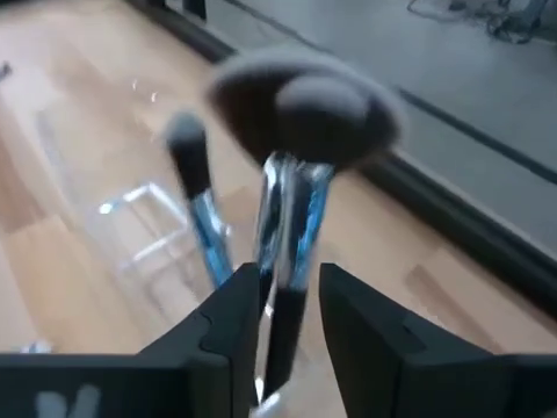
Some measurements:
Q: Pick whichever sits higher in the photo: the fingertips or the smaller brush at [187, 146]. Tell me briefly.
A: In the photo, the smaller brush at [187, 146] appears higher than the fingertips.
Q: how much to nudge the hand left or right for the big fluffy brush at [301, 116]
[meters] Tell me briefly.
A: For the big fluffy brush at [301, 116]: 0.004 m right.
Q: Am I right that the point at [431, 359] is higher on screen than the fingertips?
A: No.
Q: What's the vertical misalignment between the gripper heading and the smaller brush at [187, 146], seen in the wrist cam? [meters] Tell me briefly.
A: 0.034 m up relative to the gripper axis.
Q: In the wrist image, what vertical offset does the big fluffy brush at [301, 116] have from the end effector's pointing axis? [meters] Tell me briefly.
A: A correction of 0.042 m up.
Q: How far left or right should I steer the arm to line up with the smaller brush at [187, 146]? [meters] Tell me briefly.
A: Just about 0.030 m left.
